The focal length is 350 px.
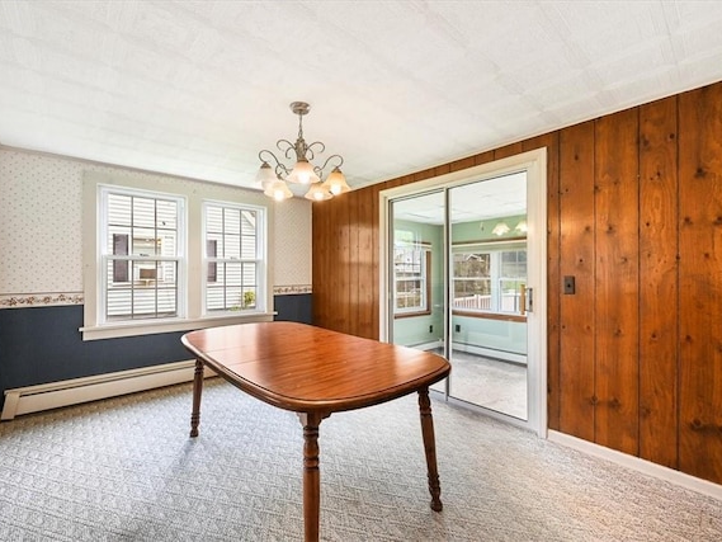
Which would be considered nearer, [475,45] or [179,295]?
[475,45]

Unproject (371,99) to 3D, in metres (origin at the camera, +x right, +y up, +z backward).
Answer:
(0.06, 1.02, -2.06)

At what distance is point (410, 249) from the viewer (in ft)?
13.3

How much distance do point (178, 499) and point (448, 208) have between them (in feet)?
9.71

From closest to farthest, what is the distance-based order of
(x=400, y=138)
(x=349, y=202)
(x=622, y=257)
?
(x=622, y=257) < (x=400, y=138) < (x=349, y=202)

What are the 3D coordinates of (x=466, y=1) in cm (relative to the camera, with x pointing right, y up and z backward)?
(40, 103, -134)

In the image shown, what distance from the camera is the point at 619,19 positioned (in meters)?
1.46

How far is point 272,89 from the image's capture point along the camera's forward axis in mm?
1901

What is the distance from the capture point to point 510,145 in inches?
110

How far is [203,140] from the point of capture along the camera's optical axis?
103 inches

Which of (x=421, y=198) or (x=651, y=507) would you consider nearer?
(x=651, y=507)

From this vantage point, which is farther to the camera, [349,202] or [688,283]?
[349,202]

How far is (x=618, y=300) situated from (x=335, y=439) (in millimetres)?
2109

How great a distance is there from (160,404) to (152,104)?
8.22 ft

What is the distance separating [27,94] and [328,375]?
2.35m

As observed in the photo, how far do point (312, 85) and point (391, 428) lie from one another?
244cm

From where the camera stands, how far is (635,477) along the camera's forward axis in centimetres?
211

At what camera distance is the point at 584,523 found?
172cm

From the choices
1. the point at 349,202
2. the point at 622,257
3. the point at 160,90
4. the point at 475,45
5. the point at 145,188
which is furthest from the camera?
the point at 349,202

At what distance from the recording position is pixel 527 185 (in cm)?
273

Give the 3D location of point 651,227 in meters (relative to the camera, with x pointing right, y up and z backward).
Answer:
(1.73, 0.26, -2.14)

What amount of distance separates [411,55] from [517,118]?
1.10 meters

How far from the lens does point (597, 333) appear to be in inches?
93.0
